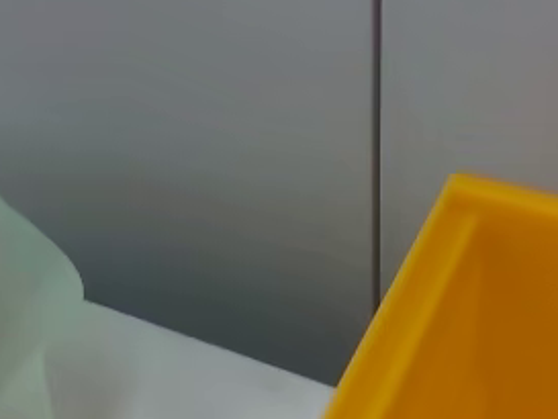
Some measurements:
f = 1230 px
From the viewpoint of this photo, the spot at pixel x=93, y=256 is 0.51 m away.
From the look of it, the spot at pixel x=391, y=43 is 0.39 m from the camera.
The distance between the camera and the spot at pixel x=219, y=7 comes out to 0.40 m.
Seen from the camera, the spot at pixel x=407, y=246 lies at a depth of 0.44 m.
The camera sees the spot at pixel x=62, y=377 at a depth of 0.42 m.
The spot at pixel x=93, y=256 and the spot at pixel x=375, y=328 are 0.25 m apart.
